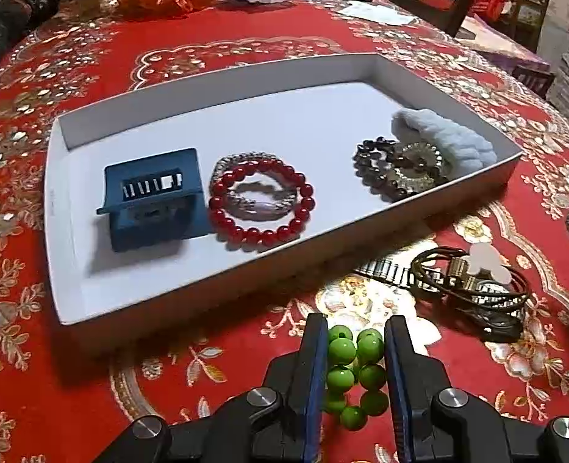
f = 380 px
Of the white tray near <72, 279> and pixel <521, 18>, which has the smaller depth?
white tray near <72, 279>
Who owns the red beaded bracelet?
I can't tell from the photo who it belongs to.
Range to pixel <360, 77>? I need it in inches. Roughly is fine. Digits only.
15
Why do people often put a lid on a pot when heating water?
A lid traps heat and steam, so the water boils faster and uses less energy.
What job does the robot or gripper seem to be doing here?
Sorting bracelets and other accessories
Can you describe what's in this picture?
A dark gripper is at a green beaded item on a red floral tablecloth, beside a white box holding bracelets, a blue object and a pale bumpy item, with more accessories lying on the cloth to the right.
